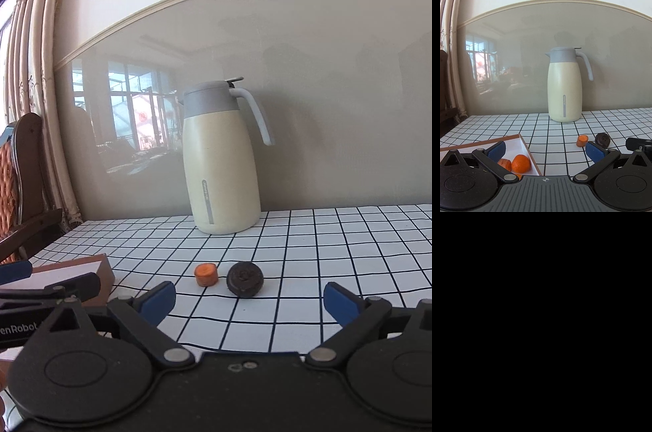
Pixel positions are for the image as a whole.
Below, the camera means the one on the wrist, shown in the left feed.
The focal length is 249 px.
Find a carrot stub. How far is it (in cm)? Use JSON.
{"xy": [206, 274], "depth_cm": 29.4}
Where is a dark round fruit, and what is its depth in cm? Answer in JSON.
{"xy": [245, 279], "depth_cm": 27.3}
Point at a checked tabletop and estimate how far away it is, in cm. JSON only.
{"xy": [373, 252], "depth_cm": 32.0}
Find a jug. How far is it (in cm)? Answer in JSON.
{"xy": [222, 160], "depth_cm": 39.4}
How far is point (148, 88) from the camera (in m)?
0.496
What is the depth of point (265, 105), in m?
0.470
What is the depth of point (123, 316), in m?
0.071
